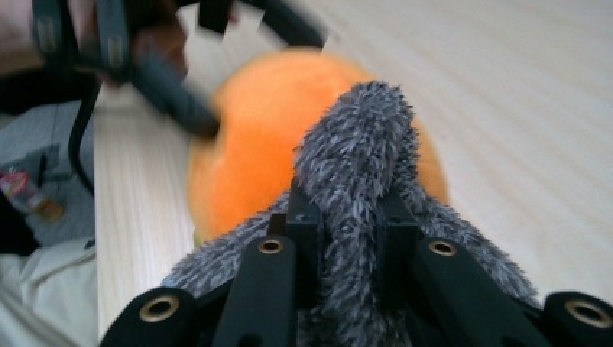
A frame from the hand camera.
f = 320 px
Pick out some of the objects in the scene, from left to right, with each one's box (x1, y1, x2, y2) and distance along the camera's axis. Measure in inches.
plastic bottle: [0, 168, 64, 221], 37.7 in
orange plush toy: [188, 48, 448, 244], 5.2 in

